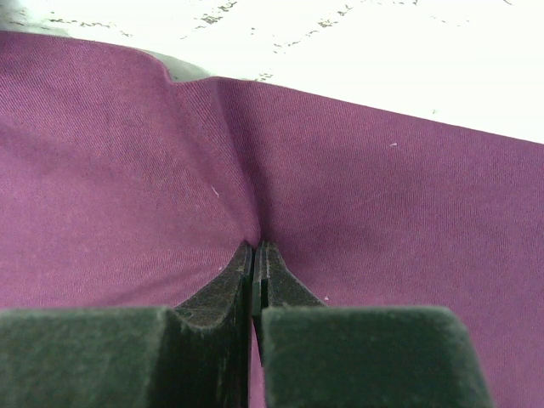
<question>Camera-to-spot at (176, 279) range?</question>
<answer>15.1 cm</answer>
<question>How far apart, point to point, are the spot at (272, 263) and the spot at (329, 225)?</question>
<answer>3.9 cm</answer>
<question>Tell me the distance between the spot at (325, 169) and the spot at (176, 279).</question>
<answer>8.2 cm</answer>
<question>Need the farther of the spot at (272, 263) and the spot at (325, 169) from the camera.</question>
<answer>The spot at (325, 169)</answer>
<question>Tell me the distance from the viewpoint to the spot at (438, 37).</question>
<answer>11.8 cm</answer>
